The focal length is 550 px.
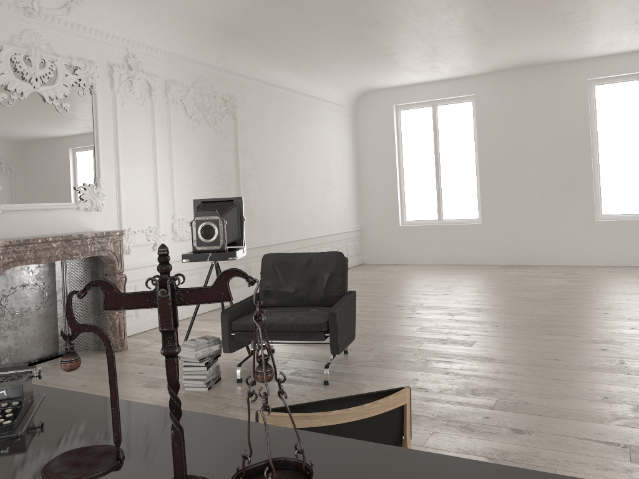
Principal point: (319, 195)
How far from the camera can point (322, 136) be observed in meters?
10.9

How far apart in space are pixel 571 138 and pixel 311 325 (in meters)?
7.98

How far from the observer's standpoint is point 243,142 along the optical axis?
8.51 meters

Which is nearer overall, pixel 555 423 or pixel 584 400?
pixel 555 423

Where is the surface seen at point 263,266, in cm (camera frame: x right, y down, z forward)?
(-53, 68, 524)

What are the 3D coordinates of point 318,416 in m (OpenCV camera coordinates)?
(0.00, 0.71, 1.78)

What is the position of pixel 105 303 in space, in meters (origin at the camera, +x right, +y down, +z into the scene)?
(-0.41, 0.21, 1.05)

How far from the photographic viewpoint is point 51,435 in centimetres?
138

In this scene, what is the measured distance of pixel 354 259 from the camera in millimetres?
11905

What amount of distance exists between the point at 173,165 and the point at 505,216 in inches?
268

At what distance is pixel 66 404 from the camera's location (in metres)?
1.60

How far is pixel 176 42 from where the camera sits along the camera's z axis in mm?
7182

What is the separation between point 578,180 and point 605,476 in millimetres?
8446

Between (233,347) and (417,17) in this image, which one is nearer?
(233,347)

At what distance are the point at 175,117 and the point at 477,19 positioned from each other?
4283 mm

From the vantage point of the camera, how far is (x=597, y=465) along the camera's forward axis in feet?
9.35

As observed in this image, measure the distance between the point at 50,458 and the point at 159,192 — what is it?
580cm

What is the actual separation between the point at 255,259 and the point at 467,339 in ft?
13.3

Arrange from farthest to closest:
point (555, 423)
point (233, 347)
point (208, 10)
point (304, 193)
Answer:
point (304, 193) > point (208, 10) > point (233, 347) > point (555, 423)

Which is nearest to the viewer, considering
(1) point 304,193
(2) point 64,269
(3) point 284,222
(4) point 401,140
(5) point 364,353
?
(5) point 364,353

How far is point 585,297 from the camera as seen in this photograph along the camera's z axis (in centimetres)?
726

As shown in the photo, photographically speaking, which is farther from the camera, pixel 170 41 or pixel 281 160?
pixel 281 160

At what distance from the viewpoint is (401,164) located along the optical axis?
39.5 feet
